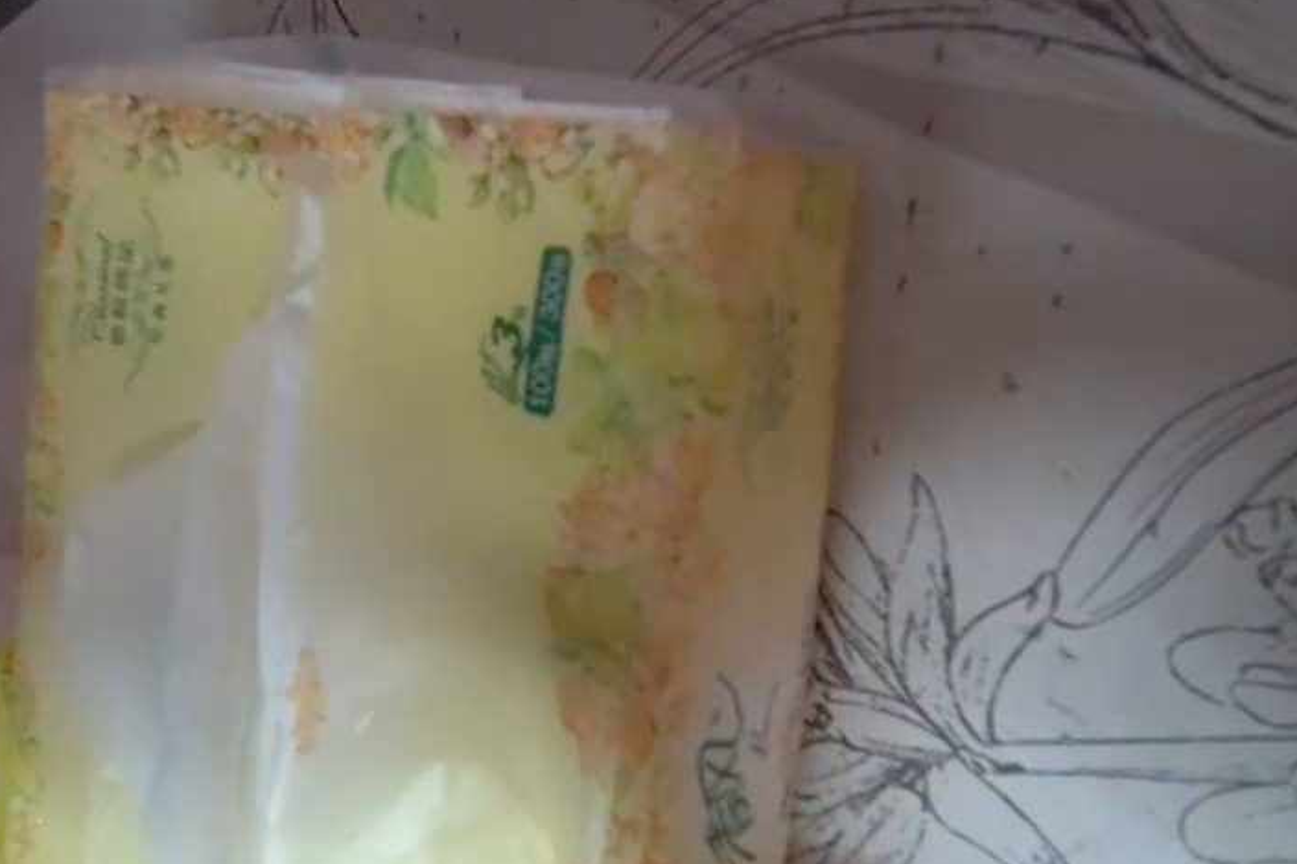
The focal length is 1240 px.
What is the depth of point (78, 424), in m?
0.155
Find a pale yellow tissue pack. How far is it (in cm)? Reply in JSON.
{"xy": [378, 852], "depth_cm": 13.1}
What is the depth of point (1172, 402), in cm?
12.8
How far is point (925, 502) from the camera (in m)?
0.143
